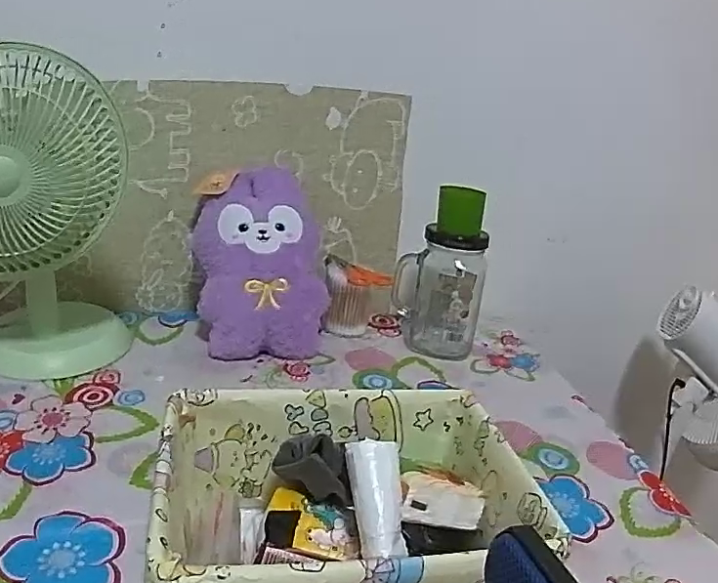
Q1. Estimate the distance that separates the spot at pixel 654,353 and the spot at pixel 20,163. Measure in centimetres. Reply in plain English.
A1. Straight-line distance, the spot at pixel 654,353 to the spot at pixel 20,163: 96.6 centimetres.

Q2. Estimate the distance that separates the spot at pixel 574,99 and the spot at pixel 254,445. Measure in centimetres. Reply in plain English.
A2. Straight-line distance, the spot at pixel 574,99 to the spot at pixel 254,445: 66.4 centimetres.

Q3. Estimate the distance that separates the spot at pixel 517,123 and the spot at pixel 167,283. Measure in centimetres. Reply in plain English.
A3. Straight-line distance, the spot at pixel 517,123 to the spot at pixel 167,283: 49.9 centimetres.

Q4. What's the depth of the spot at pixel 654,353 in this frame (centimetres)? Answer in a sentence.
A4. Relative to the camera, the spot at pixel 654,353 sits at a depth of 95.0 centimetres.

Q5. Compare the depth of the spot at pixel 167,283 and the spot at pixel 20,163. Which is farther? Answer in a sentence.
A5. From the camera's viewpoint, the farther of the spot at pixel 167,283 and the spot at pixel 20,163 is the spot at pixel 167,283.

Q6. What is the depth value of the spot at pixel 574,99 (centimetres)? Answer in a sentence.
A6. From the viewpoint of this photo, the spot at pixel 574,99 is 77.3 centimetres away.

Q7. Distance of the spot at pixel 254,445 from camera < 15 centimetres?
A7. No.

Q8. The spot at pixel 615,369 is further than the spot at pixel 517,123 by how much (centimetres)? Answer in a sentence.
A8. Compared with the spot at pixel 517,123, the spot at pixel 615,369 is farther from the lens by 17.4 centimetres.

